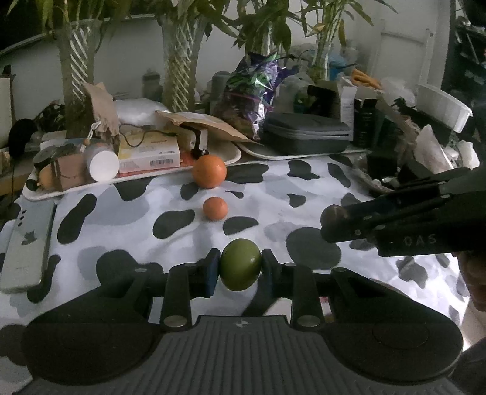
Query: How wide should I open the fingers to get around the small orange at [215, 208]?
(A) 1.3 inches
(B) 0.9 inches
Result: A
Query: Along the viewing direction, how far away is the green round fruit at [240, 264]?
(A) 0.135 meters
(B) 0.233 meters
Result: A
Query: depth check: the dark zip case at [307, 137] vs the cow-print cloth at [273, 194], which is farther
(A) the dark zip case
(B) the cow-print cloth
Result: A
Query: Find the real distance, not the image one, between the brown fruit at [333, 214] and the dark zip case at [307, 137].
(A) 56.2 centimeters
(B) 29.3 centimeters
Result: B
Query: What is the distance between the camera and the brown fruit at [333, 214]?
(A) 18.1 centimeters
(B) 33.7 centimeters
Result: A
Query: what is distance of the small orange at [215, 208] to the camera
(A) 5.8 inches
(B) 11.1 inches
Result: B
